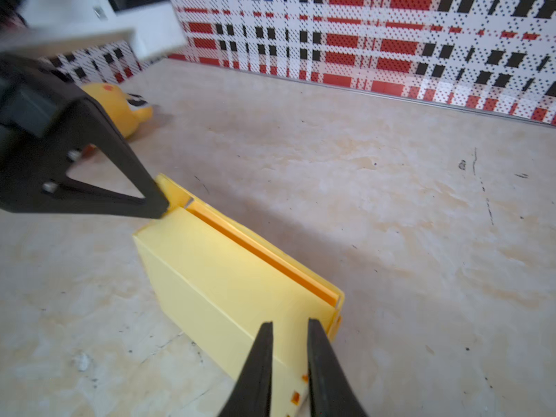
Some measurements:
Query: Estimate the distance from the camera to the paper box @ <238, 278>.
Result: Close to 14.9 centimeters.
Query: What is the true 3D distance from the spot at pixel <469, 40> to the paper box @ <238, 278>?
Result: The distance is about 54.6 centimeters.
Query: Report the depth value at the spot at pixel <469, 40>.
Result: Roughly 39.6 centimeters from the viewpoint.
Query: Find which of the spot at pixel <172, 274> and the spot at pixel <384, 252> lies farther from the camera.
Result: I'd go with the spot at pixel <384, 252>.
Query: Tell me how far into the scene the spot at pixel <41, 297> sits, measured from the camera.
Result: Maybe 26.9 centimeters.
